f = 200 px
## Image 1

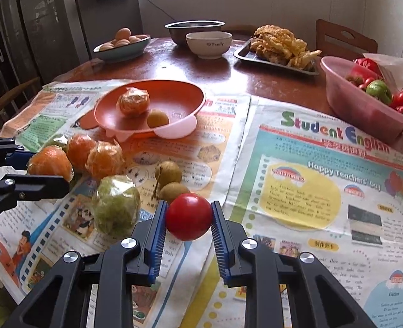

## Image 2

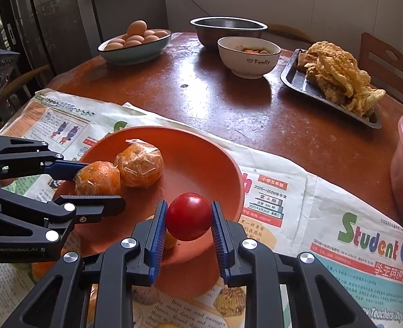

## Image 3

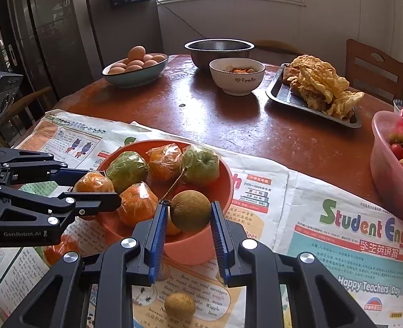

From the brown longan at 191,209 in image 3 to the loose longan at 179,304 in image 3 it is 3 inches.
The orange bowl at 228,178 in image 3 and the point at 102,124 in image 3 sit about 10 inches from each other.
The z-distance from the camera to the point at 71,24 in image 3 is 21 inches.
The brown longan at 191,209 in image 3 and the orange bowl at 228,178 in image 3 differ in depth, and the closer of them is the brown longan.
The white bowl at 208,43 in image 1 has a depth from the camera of 15 inches.
